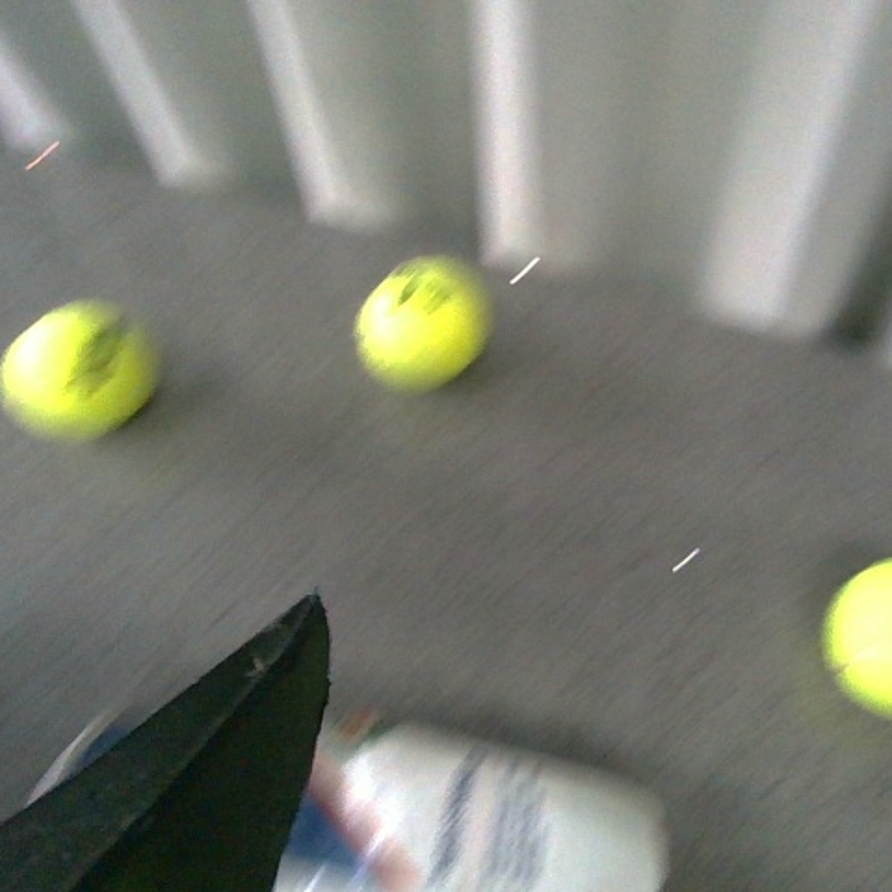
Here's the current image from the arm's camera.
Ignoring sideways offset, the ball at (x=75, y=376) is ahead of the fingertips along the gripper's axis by 294 millimeters.
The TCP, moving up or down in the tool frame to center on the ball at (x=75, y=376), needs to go 95 millimeters down.
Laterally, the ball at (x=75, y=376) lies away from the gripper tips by 267 millimeters left.
